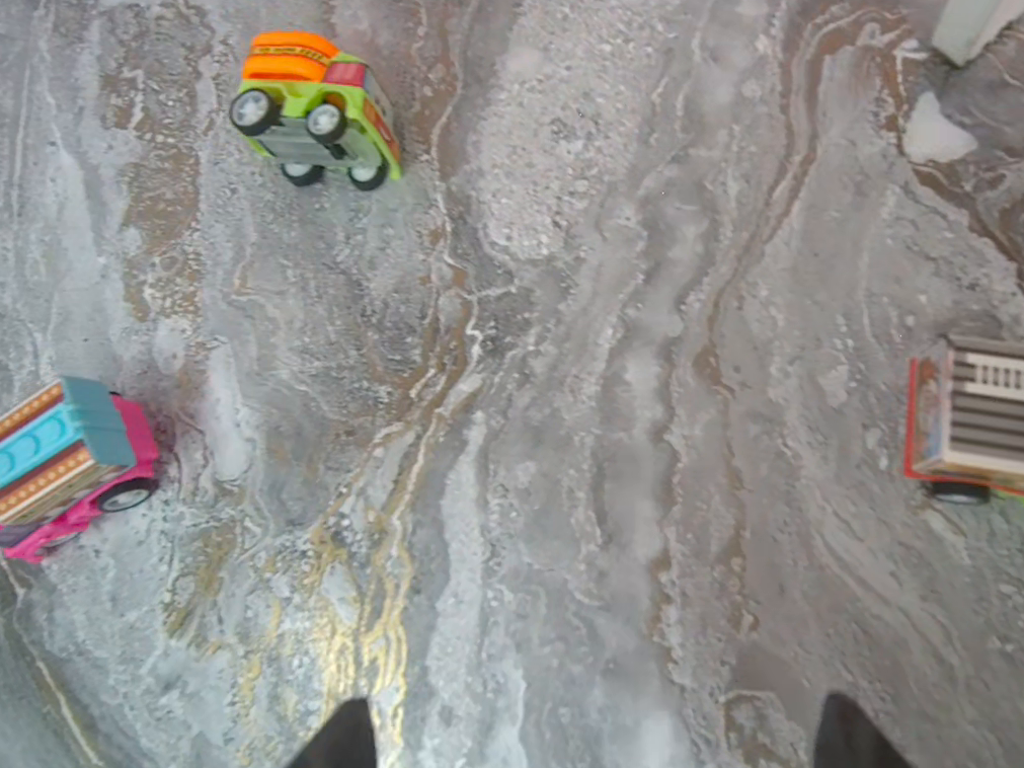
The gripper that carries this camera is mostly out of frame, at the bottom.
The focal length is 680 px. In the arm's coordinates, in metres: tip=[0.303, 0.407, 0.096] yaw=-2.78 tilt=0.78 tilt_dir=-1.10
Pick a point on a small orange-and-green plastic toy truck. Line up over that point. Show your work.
Small orange-and-green plastic toy truck: pixel (312, 119)
Spot straight below the gripper: (626, 672)
Error right in the picture: about -0.084 m
Error up in the picture: about 0.136 m
Picture right, in the arm's axes = (cos(yaw), sin(yaw)) = (cos(-2.78), sin(-2.78)) = (-0.935, -0.354)
Picture up, in the arm's axes = (-sin(yaw), cos(yaw)) = (0.354, -0.935)
Move = error right * picture right + error up * picture up = -0.084 * (-0.935, -0.354) + 0.136 * (0.354, -0.935) = (0.127, -0.097) m
Goal = tip + move = (0.303, 0.407) + (0.127, -0.097) = (0.430, 0.310) m
Distance to move = sqrt(0.127^2 + (-0.097)^2) = 0.160 m
Lined up before the move (within 0.02 m)? 0.160 >= 0.02, so no
